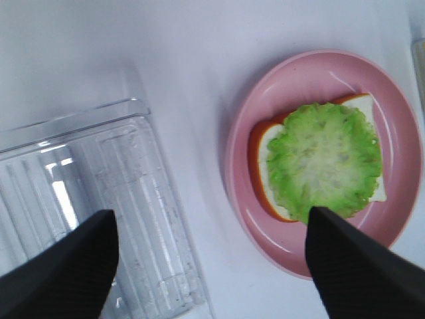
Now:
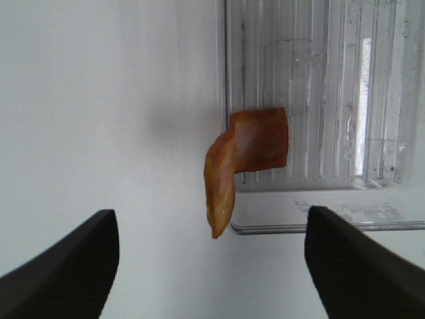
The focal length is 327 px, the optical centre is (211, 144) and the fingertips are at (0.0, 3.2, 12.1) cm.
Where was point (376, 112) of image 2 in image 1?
[160, 259]
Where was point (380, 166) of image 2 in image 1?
[180, 296]
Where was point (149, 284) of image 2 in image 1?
out of view
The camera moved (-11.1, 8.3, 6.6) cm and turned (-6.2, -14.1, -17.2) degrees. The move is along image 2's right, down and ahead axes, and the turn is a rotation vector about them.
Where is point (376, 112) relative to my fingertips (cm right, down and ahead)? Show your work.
In image 1: (160, 259)
Lens distortion: small
Corrected for the turn = (160, 259) rotated by (6.2, 14.1, 17.2) degrees = (215, 212)
Parallax in x = 215 - 376 = -161 px
Pixels from centre = 215 - 211 = 4 px
Depth = (focal length * move right - pixels from centre * move ahead) / parallax = (327 * (-11.1) - 4 * 6.6) / (-161) = (-3629.7 - 26.4) / (-161) = -3656.1 / (-161) = 22.7 cm
Right of the camera: about 11.3 cm
Down from the camera: about -2.2 cm
From the fingertips = (right, down, depth) - fingertips = (11.3, -2.2, 22.7) - (0.0, 3.2, 12.1) = (11.3, -5.4, 10.6) cm
Would the fingertips close on that exact spot? no
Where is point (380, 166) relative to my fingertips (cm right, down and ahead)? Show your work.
In image 1: (180, 296)
Lens distortion: small
Corrected for the turn = (180, 296) rotated by (6.2, 14.1, 17.2) degrees = (223, 251)
Parallax in x = 223 - 380 = -157 px
Pixels from centre = 223 - 211 = 12 px
Depth = (focal length * move right - pixels from centre * move ahead) / parallax = (327 * (-11.1) - 12 * 6.6) / (-157) = (-3629.7 - 79.2) / (-157) = -3708.9 / (-157) = 23.6 cm
Right of the camera = (x - centre x) * depth / focal length = (380 - 211) * 23.6 / 327 = 12.2 cm
Down from the camera = (y - centre y) * depth / focal length = (166 - 144) * 23.6 / 327 = 1.6 cm
From the fingertips = (right, down, depth) - fingertips = (12.2, 1.6, 23.6) - (0.0, 3.2, 12.1) = (12.2, -1.6, 11.5) cm
Would the fingertips close on that exact spot? no
